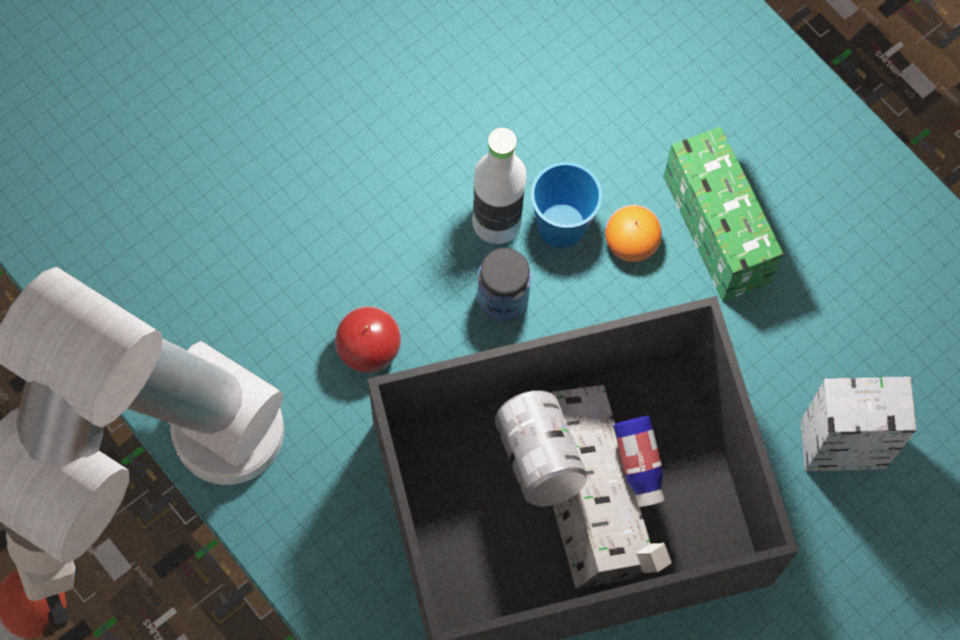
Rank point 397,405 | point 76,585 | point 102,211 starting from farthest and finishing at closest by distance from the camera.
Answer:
point 76,585, point 102,211, point 397,405

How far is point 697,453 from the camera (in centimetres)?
228.3

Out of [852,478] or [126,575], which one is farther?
[126,575]

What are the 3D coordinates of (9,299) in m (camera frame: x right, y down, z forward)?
(-0.800, -0.035, 3.313)

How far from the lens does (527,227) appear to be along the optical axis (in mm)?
2381

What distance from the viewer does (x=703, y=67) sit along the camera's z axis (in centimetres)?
245.9

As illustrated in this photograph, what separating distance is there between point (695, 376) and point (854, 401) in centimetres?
23.3

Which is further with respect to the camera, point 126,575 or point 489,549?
point 126,575

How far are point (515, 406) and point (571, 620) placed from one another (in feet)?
0.793

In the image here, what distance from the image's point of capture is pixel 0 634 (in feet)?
10.230

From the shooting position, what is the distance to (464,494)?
2.262 metres

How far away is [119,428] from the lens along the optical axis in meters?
3.238

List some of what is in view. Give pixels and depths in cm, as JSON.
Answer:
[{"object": "box", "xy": [722, 214], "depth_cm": 228.6}, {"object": "bottle", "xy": [499, 190], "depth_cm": 223.2}]

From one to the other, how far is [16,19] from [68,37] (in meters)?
0.072

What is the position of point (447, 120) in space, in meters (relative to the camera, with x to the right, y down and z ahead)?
(-0.041, -0.249, 2.428)

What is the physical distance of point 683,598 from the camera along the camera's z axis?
85.26 inches

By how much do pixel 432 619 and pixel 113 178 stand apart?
72.2 cm

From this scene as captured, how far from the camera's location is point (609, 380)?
2.312 m
